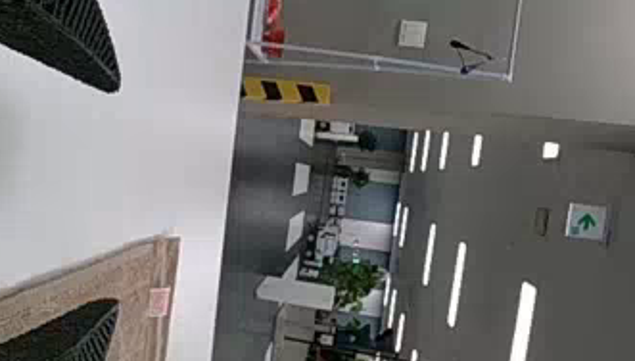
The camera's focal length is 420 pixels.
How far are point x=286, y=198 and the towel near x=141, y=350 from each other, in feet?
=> 19.7
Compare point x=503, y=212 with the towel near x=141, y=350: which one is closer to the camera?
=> towel near x=141, y=350
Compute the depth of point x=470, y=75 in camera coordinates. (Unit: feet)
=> 6.2
